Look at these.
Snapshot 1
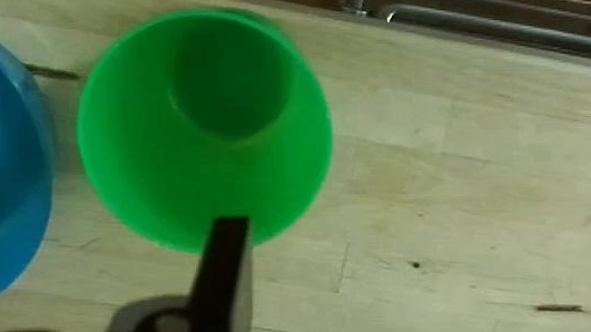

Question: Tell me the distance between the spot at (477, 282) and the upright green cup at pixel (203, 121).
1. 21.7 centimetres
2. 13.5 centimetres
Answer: 2

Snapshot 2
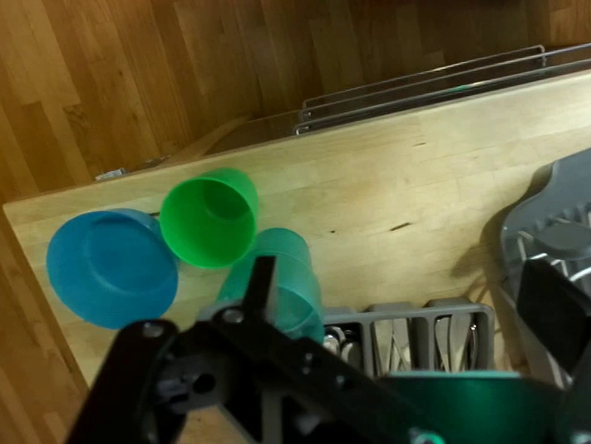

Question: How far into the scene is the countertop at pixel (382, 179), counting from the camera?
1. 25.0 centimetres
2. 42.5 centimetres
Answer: 2

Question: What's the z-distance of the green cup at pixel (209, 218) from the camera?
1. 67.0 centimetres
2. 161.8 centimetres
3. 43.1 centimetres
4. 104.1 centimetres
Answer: 3

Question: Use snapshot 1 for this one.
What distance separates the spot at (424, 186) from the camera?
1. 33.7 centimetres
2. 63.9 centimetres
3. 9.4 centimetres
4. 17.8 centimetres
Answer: 1

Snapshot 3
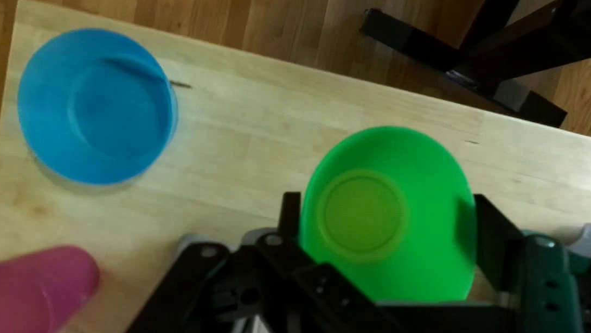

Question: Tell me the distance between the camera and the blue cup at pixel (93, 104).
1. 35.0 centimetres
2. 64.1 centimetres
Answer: 1

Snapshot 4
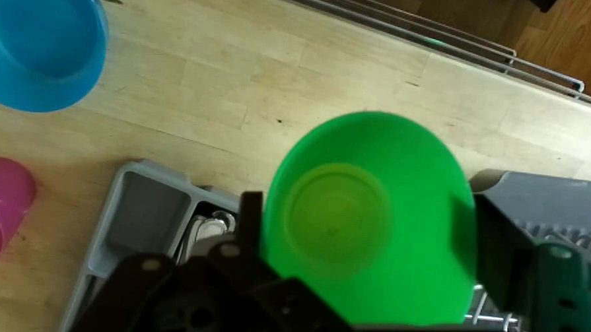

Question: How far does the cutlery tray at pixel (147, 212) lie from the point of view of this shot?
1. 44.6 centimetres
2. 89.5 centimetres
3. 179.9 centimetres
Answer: 1

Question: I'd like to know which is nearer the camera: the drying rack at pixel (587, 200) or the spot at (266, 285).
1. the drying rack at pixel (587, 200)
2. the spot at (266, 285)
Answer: 2

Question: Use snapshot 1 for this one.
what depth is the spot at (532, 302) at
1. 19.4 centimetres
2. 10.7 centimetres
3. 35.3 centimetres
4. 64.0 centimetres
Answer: 3

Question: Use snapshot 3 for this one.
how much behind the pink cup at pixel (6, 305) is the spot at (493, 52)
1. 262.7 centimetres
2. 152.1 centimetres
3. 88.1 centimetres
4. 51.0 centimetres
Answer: 4

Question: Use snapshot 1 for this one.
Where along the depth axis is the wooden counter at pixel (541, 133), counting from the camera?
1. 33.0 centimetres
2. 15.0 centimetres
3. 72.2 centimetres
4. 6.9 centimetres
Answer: 1

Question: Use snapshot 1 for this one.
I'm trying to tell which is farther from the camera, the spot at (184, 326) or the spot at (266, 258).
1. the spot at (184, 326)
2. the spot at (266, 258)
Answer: 2

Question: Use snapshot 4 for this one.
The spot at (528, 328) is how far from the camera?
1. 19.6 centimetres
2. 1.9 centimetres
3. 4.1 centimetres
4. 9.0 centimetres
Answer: 4

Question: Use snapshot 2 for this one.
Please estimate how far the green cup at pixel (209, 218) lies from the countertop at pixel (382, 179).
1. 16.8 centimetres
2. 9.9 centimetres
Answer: 1

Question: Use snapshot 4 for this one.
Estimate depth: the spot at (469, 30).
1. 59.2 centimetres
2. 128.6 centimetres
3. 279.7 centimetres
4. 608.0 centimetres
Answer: 2

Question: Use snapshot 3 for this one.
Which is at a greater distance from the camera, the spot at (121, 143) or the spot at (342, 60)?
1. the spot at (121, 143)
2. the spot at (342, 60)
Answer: 2

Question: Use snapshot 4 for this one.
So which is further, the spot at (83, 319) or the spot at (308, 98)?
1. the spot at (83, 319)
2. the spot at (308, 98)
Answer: 2

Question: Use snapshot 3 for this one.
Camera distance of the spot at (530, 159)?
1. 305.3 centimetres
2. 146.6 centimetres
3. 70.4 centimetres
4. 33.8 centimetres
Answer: 4

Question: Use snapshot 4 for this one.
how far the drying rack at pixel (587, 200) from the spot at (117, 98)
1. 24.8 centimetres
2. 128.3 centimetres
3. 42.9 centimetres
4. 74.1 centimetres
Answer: 3

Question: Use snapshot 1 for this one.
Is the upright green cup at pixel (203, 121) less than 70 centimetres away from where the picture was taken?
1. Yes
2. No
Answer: 1

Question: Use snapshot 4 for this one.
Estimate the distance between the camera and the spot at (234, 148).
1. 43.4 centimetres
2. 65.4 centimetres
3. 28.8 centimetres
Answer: 1

